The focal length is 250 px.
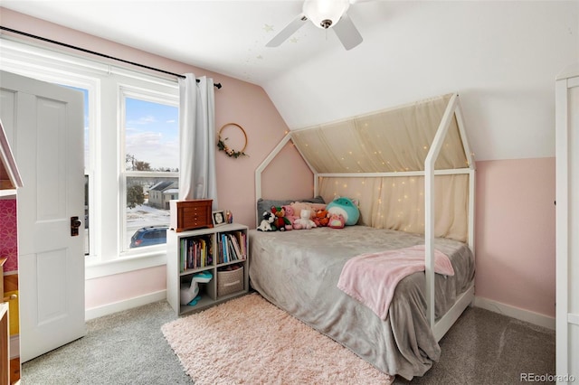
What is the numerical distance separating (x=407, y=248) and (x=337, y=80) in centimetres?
173

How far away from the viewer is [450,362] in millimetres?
1646

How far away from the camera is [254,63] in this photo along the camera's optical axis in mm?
2662

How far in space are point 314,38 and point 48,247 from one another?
8.43 ft

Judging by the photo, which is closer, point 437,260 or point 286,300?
point 437,260

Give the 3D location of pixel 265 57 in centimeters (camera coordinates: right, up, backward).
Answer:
(-24, 134, -252)

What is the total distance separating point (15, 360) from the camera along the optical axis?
99cm

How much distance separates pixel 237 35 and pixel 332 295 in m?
2.25

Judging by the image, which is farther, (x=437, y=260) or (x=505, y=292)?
(x=505, y=292)

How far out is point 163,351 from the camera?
178 centimetres

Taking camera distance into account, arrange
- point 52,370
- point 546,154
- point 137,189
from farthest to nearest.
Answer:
1. point 137,189
2. point 546,154
3. point 52,370

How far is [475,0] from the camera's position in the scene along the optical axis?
160 cm

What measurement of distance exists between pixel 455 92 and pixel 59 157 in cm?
308

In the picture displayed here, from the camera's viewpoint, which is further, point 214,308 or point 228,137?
point 228,137

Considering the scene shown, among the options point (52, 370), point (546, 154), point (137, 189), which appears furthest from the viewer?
point (137, 189)

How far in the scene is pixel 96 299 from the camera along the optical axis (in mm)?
2230

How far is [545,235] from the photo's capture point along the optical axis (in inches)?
82.8

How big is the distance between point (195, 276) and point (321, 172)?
2221 mm

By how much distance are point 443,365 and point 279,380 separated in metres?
1.05

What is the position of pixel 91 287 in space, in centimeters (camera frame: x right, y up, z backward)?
(-171, -83, -221)

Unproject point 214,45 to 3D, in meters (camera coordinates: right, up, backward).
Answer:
(-0.68, 1.34, -2.33)

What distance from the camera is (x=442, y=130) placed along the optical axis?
1854 mm

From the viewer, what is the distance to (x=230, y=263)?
8.47ft
